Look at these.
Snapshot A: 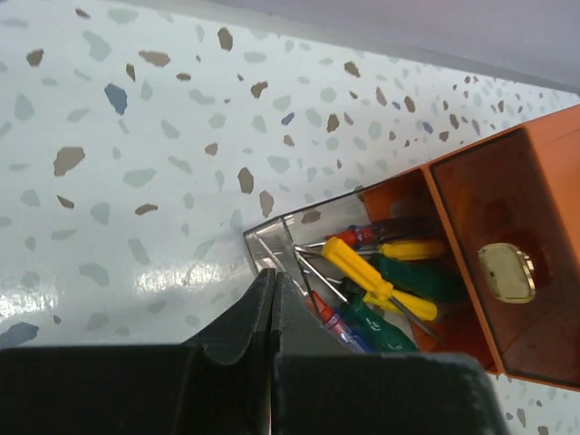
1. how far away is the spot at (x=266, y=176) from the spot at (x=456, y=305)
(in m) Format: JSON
{"value_m": 0.220}
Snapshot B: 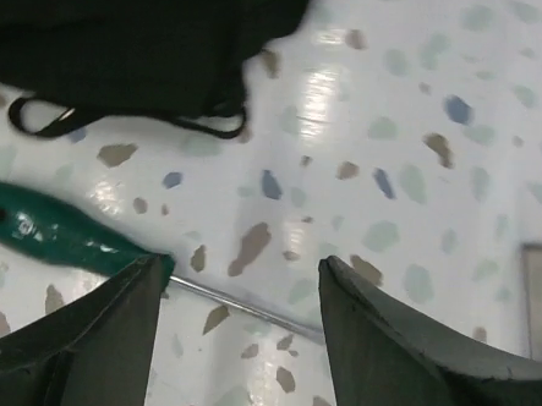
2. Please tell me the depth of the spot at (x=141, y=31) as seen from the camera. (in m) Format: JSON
{"value_m": 0.207}
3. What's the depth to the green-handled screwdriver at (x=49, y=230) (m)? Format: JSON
{"value_m": 0.209}
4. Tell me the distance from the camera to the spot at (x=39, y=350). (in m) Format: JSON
{"value_m": 0.074}
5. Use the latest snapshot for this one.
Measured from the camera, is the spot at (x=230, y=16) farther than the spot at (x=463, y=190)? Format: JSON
{"value": false}
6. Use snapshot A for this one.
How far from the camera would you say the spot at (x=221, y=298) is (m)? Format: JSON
{"value_m": 0.244}
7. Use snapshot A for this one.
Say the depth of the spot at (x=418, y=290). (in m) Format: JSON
{"value_m": 0.291}
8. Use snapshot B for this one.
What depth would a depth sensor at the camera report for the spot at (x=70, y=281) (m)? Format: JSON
{"value_m": 0.236}
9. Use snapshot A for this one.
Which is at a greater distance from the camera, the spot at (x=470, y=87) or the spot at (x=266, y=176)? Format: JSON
{"value": "spot at (x=470, y=87)"}
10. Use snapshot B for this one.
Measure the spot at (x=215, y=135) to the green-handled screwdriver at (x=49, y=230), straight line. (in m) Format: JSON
{"value_m": 0.090}
